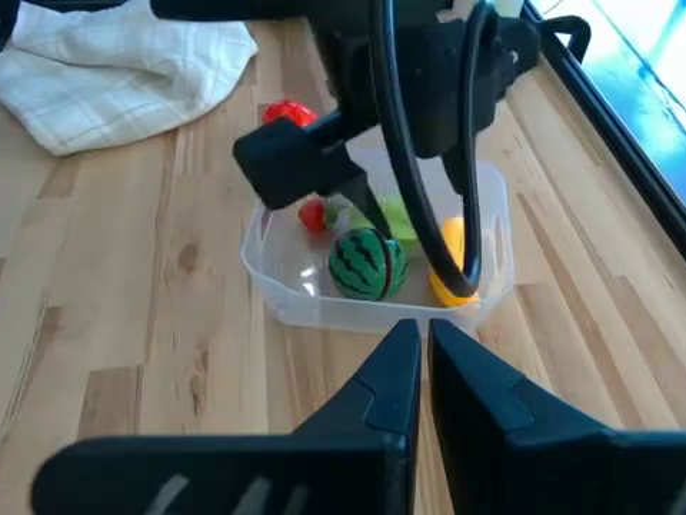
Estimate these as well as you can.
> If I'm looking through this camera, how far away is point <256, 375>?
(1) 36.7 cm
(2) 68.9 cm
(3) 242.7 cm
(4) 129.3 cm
(1)
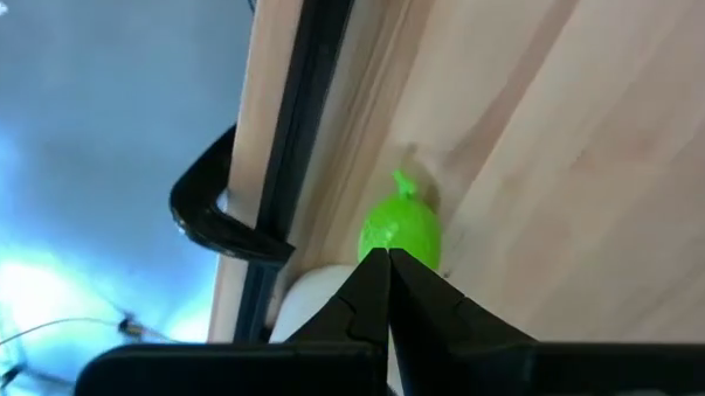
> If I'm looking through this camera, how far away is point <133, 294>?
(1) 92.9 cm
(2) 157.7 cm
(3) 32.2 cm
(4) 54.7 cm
(2)
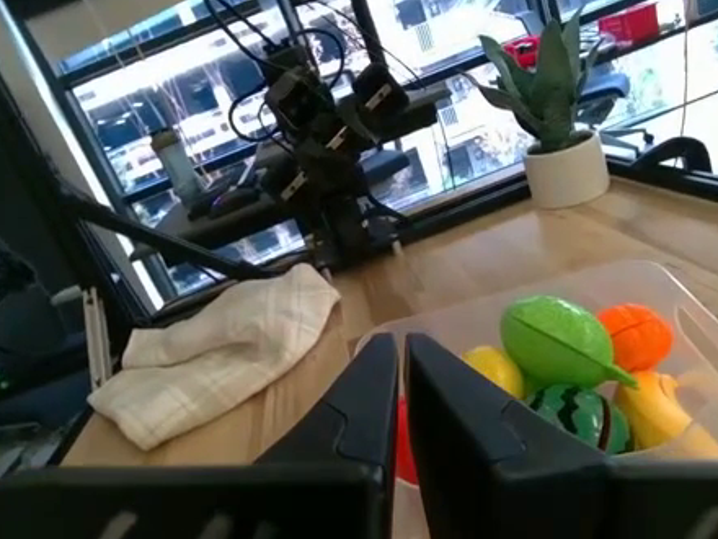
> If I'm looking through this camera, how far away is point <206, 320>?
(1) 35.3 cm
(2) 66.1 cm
(2)
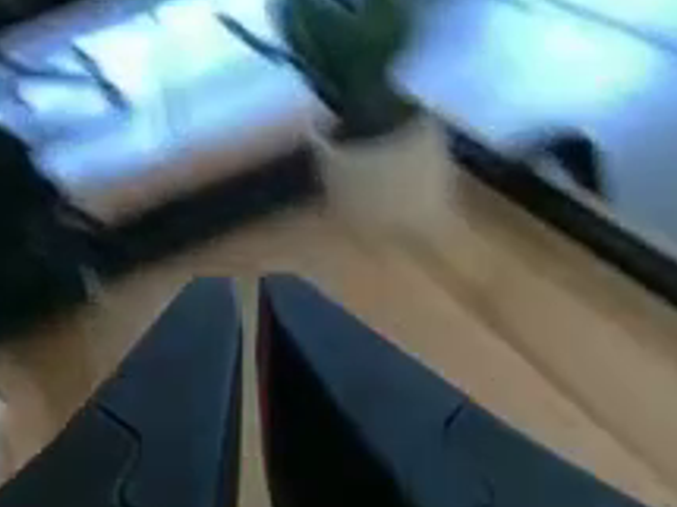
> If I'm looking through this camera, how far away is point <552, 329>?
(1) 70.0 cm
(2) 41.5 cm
(1)
